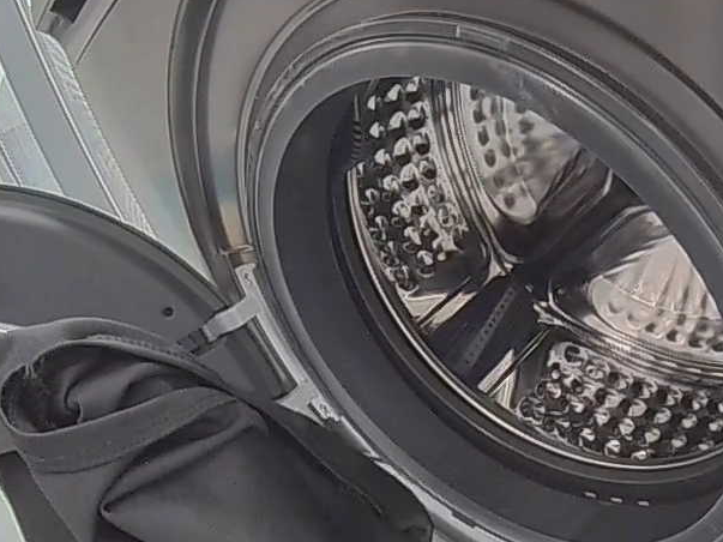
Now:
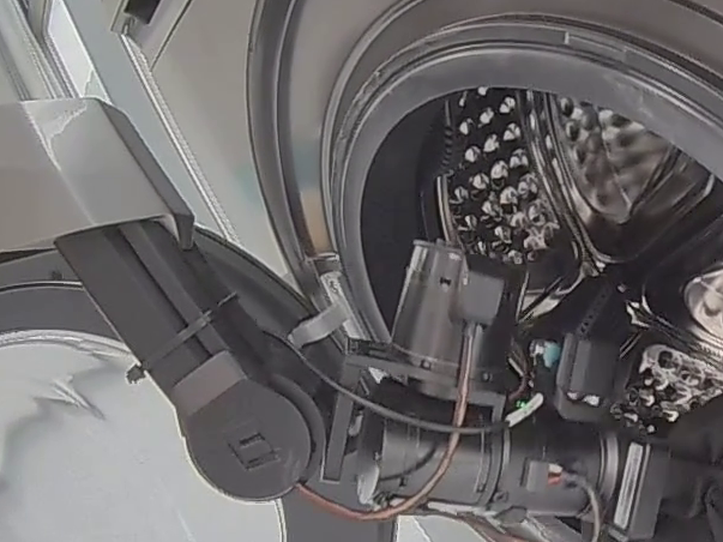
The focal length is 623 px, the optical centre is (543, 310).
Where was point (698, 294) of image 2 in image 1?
[602, 292]
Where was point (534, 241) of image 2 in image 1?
[444, 242]
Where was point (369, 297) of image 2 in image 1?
[282, 287]
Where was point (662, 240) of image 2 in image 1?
[565, 239]
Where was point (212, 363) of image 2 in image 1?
moved
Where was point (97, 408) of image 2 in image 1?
hidden
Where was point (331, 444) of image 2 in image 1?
moved
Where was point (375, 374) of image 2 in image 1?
moved
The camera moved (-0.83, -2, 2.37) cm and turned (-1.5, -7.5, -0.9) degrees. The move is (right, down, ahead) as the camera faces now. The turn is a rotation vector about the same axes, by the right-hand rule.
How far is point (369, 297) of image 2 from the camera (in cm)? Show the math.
Same point in image 1: (282, 287)
Lens distortion: too large to triangulate
Estimated depth: about 37.0 cm
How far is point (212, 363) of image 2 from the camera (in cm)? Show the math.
Same point in image 1: it moved, so can't triangulate
Estimated depth: about 23.0 cm
